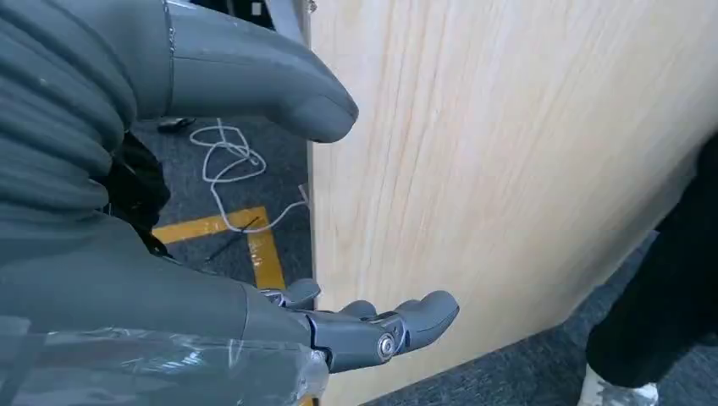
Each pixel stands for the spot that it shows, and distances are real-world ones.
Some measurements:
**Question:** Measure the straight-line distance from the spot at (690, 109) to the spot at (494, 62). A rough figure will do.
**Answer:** 297mm

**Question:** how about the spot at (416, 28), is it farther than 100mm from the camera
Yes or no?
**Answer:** yes

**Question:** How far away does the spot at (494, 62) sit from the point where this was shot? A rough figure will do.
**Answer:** 257mm

